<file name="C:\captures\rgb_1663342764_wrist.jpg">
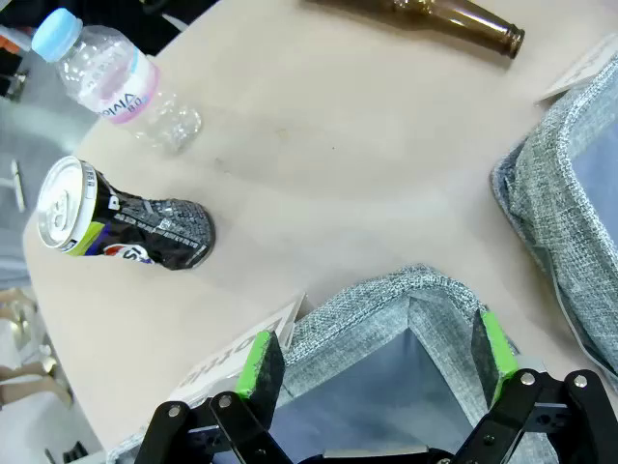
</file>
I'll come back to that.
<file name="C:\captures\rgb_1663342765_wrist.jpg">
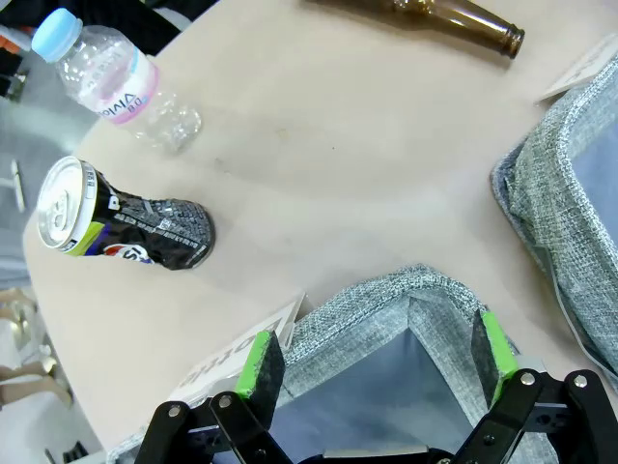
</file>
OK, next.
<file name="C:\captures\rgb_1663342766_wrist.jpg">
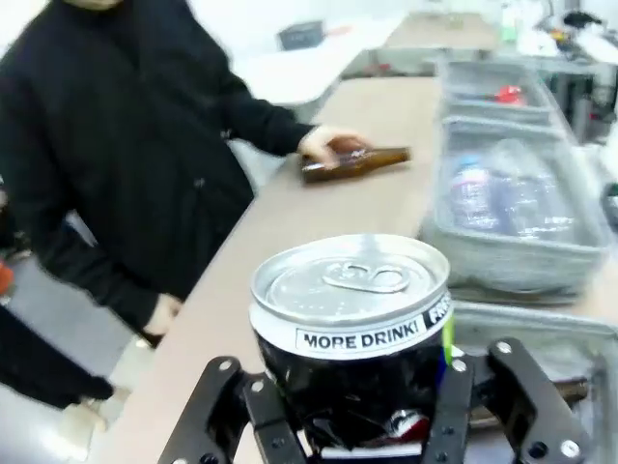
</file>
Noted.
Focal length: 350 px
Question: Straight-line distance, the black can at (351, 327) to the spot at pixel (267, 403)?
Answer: 3.3cm.

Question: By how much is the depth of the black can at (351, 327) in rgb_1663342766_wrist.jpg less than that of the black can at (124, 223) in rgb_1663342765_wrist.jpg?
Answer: 10.8cm.

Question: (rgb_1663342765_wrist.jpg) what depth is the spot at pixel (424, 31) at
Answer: 24.4cm.

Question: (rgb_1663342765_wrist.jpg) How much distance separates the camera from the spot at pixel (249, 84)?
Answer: 28.5cm.

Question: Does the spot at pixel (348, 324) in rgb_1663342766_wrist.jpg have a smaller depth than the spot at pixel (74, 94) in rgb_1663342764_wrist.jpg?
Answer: Yep.

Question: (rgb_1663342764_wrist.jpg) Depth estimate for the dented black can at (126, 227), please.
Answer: 19.5cm.

